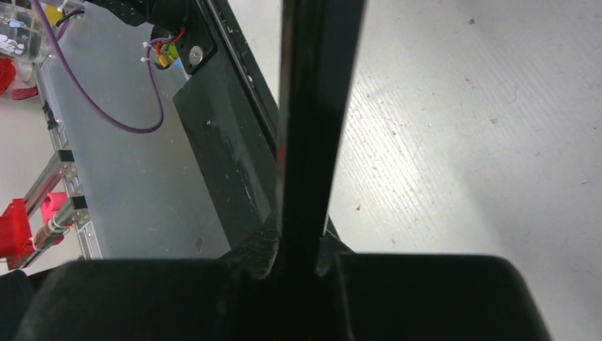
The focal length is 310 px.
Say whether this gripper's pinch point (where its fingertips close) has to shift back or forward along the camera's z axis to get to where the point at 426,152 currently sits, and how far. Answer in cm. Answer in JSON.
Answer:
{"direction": "forward", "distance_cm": 15.6}

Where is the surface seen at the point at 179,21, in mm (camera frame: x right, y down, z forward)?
(-183, -229, 472)

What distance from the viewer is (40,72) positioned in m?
0.800

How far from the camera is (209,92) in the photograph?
46.4 cm

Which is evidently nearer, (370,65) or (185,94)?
(370,65)

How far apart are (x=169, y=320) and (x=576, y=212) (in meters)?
0.321

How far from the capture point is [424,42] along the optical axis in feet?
0.994

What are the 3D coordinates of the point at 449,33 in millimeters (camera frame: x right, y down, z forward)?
(144, -130, 292)

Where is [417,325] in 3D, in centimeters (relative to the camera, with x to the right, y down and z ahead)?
(1.2, 1.5, 3.0)

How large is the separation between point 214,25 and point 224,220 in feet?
0.944

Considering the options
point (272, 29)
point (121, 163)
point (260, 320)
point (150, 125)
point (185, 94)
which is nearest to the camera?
point (260, 320)

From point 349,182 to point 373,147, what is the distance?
4.8cm

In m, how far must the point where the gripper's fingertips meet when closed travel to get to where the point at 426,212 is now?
0.206

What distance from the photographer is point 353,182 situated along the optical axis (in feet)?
1.137

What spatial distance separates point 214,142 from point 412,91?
0.286m

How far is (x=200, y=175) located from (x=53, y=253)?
2.122 ft

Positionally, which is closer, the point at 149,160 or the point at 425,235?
the point at 425,235

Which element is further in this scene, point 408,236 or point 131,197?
point 131,197

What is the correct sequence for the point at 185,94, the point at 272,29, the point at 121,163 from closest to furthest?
the point at 272,29 < the point at 185,94 < the point at 121,163

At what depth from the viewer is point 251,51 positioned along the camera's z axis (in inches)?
16.62

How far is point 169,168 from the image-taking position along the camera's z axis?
20.52 inches

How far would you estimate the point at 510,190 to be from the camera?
26.9 centimetres

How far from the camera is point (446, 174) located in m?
0.296

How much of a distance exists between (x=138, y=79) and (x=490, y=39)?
0.553 meters

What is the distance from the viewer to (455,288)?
0.032 metres

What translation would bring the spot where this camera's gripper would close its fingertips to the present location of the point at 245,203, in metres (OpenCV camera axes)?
(-0.070, 0.028, 0.281)

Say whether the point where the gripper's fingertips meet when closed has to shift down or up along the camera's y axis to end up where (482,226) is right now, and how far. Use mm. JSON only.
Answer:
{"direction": "down", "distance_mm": 33}
